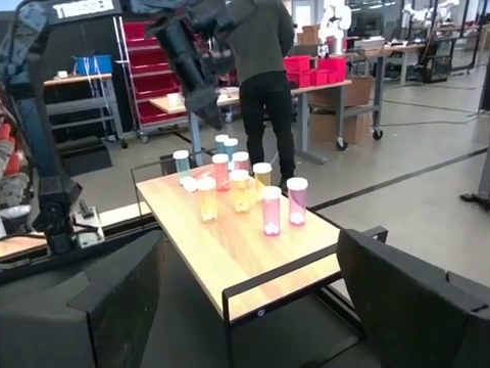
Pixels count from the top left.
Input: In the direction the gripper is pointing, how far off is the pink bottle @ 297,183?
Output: Estimated 31.1cm.
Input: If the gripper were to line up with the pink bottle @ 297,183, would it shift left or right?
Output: Easy: right.
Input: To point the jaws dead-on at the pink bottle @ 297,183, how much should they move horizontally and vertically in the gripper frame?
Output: It's 9.2cm right and 9.4cm down.
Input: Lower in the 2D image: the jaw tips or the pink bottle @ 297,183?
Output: The jaw tips are lower in the 2D image.
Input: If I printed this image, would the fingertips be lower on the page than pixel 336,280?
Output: No.
